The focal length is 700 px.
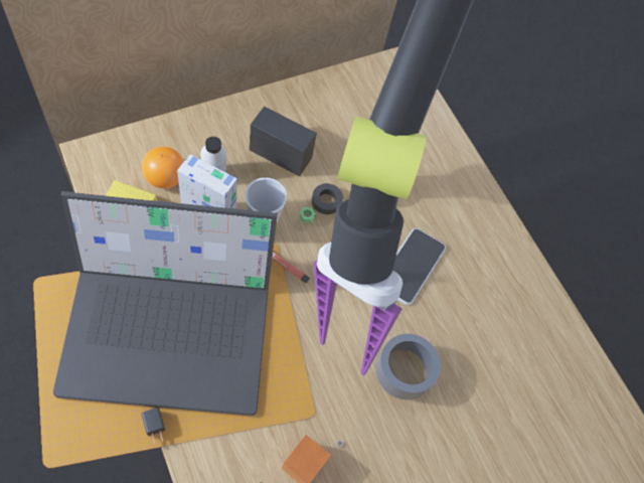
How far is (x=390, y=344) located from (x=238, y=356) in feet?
0.848

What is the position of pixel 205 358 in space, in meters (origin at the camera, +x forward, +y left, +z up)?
(1.177, 0.197, -0.199)

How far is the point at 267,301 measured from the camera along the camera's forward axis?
1.239 meters

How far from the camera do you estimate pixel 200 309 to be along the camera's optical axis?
121.4cm

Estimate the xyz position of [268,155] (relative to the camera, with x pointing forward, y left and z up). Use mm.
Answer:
(1373, 106, 169)

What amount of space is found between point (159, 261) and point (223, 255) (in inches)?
4.54

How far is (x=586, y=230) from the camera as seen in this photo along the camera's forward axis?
2341mm

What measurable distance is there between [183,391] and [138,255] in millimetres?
242

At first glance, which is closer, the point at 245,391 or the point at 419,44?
the point at 419,44

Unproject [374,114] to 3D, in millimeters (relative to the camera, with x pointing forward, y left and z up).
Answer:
(681, -51, 123)

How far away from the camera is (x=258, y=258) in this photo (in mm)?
1171

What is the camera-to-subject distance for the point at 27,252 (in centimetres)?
206.9

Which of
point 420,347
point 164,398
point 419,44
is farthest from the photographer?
point 420,347

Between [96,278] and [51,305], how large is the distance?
0.289ft

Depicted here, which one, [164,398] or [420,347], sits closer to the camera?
[164,398]

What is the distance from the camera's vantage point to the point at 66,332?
116.7 centimetres

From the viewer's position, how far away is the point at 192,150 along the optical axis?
1.378 meters

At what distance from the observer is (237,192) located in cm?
134.7

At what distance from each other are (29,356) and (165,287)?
922mm

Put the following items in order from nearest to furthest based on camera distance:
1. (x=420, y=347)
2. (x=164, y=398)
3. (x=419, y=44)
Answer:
(x=419, y=44) < (x=164, y=398) < (x=420, y=347)

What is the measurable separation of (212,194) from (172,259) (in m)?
0.131

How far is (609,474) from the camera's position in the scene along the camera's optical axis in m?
1.189
